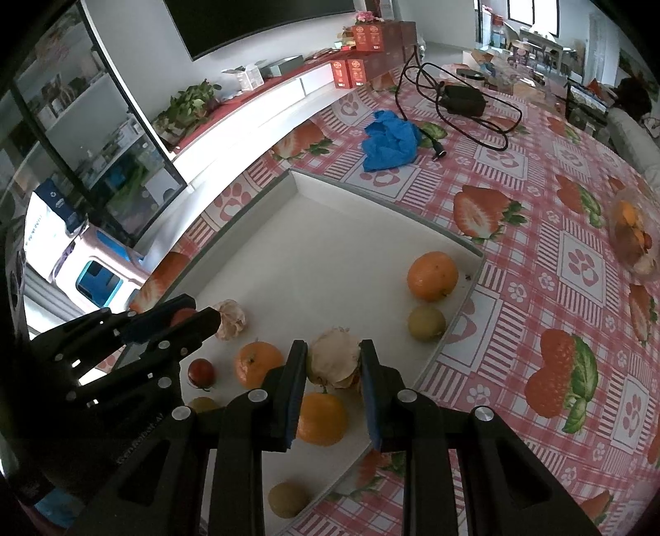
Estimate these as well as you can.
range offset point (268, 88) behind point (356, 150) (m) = 1.000
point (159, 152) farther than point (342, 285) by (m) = 0.806
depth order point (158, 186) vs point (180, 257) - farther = point (158, 186)
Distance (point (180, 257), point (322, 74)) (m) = 2.121
